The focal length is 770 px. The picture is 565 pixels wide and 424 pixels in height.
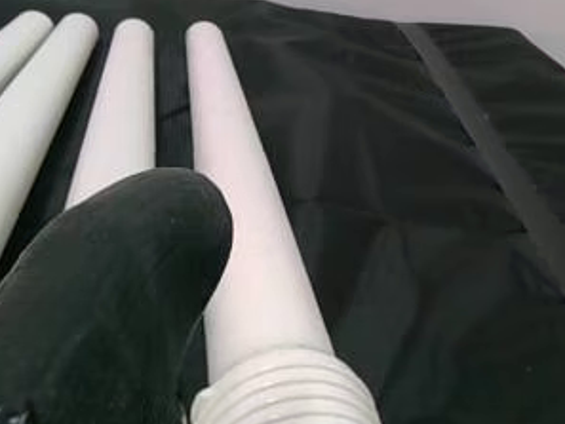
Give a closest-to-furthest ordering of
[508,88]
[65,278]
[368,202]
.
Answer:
[65,278] → [368,202] → [508,88]

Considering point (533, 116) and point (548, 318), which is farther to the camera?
point (533, 116)

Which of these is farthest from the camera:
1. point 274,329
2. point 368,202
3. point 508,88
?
point 508,88

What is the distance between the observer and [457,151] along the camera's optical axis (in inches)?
16.07

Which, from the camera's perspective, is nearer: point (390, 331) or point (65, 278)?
point (65, 278)

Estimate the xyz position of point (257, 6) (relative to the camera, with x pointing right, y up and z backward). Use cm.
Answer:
(-1.9, 16.1, -59.4)

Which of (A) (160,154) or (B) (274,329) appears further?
(A) (160,154)

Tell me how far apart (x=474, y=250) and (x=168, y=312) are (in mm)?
252

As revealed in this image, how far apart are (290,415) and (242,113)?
0.22 meters

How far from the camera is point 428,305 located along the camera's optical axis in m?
0.28

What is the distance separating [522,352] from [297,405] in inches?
4.35

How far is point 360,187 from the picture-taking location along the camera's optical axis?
36.2 centimetres

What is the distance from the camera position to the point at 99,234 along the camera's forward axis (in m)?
0.08

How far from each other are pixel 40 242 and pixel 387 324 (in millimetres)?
204

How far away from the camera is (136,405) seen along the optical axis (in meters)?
0.08

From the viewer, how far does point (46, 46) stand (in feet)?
1.55

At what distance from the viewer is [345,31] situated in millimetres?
580

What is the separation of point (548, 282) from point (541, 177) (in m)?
0.10

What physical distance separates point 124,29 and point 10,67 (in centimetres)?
9.9

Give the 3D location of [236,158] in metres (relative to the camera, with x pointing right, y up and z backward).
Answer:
(-0.018, 0.022, -0.318)

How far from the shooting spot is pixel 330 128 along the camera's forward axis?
41.7 centimetres

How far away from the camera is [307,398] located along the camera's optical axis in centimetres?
18.3

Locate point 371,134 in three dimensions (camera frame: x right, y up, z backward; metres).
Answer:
(0.049, 0.043, -0.415)
